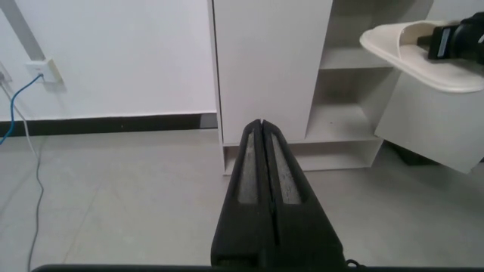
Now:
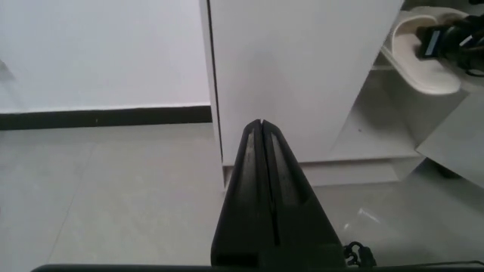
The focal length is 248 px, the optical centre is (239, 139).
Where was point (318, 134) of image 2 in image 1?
[294, 117]
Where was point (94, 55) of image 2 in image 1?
[128, 71]
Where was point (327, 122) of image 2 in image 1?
[298, 105]
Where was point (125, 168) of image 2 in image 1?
[145, 160]
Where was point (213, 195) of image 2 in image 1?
[216, 178]
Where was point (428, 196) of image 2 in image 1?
[392, 176]
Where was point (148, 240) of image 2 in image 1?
[164, 210]
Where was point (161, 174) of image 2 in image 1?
[174, 164]
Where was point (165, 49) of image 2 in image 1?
[181, 66]
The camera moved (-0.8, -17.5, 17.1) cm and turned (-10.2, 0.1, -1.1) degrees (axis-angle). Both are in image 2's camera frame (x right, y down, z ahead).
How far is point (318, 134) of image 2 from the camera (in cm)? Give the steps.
Match in image 1: (294, 117)
Lens distortion: small
Without the rotation = (294, 117) rotated by (10.2, -0.1, 1.1) degrees = (296, 72)
Parallax in y = 72 − 134 = -62 px
Pixels from centre = 72 − 139 = -67 px
Depth = (focal length × move down − pixels from centre × move ahead) ÷ parallax = (248 × (-17.5) − (-67) × 17.1) ÷ (-62) = (-4340 − (-1145.7)) ÷ (-62) = -3194.3 ÷ (-62) = 51.5 cm
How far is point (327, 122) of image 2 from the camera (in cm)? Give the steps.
Match in image 1: (298, 105)
Lens distortion: small
Without the rotation = (298, 105) rotated by (10.2, -0.1, 1.1) degrees = (301, 60)
Parallax in y = 60 − 122 = -62 px
Pixels from centre = 60 − 139 = -79 px
Depth = (focal length × move down − pixels from centre × move ahead) ÷ parallax = (248 × (-17.5) − (-79) × 17.1) ÷ (-62) = (-4340 − (-1350.9)) ÷ (-62) = -2989.1 ÷ (-62) = 48.2 cm
